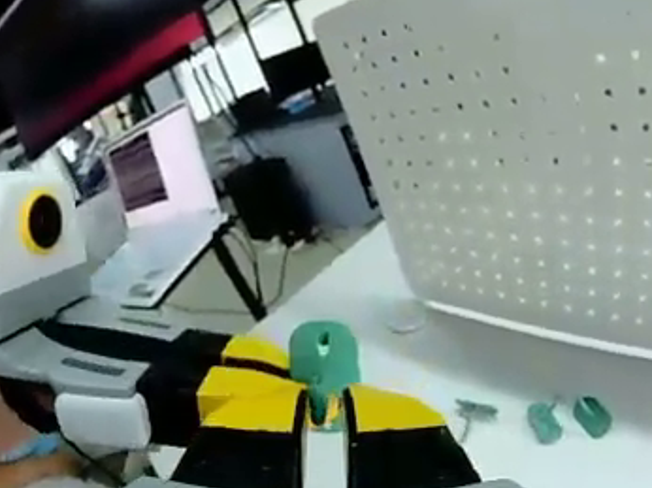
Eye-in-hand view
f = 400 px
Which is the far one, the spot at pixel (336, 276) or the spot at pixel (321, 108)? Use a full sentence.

Ranking the spot at pixel (336, 276) and the spot at pixel (321, 108) by depth, the farther comes out as the spot at pixel (321, 108).

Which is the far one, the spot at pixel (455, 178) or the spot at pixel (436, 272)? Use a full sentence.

Ranking the spot at pixel (455, 178) and the spot at pixel (436, 272) by depth, the farther comes out as the spot at pixel (436, 272).

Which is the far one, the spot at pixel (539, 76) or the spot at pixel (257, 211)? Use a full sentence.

Ranking the spot at pixel (539, 76) and the spot at pixel (257, 211) by depth, the farther comes out as the spot at pixel (257, 211).

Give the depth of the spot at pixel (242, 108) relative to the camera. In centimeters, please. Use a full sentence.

In camera coordinates, the spot at pixel (242, 108) has a depth of 299.1 cm.

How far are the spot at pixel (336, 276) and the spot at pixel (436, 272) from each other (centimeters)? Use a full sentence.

From the spot at pixel (336, 276) to the spot at pixel (436, 272) it is 23.5 cm.

